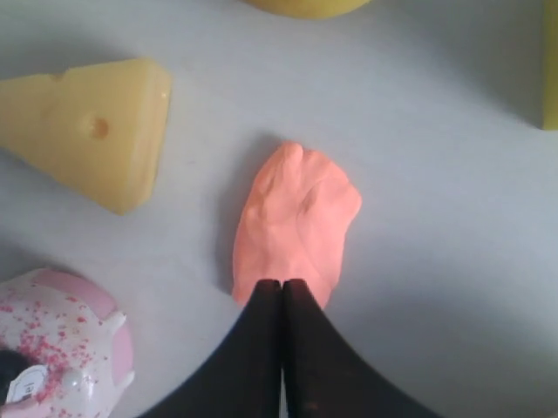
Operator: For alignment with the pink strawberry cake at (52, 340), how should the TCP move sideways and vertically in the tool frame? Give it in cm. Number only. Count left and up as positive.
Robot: 7.9, -2.7
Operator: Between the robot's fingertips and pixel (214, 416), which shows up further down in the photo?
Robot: pixel (214, 416)
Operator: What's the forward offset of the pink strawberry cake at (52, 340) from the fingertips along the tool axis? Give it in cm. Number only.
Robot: 2.3
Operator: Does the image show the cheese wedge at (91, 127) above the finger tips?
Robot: yes
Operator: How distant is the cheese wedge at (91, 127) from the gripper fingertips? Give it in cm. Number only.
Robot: 9.1
